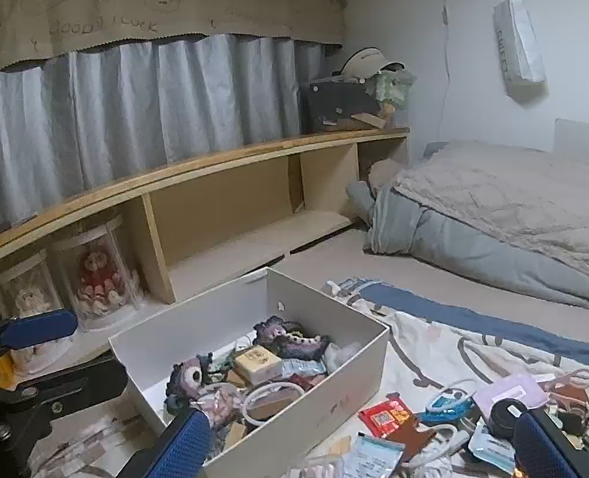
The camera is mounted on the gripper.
the spot at pixel [434, 436] distance to camera	32cm.
the spot at pixel [587, 288] distance from viewpoint	56cm.
point-to-point distance the spot at pixel [322, 59]–the spot at pixel [273, 466]	131cm.
closer: the spot at pixel [271, 167] or the spot at pixel [273, 466]	The spot at pixel [273, 466].
which farther the spot at pixel [548, 207] or the spot at pixel [431, 158]	The spot at pixel [431, 158].
range to the spot at pixel [322, 59]	126cm.
real distance the spot at pixel [434, 436] to the spot at pixel [548, 207]	62cm.
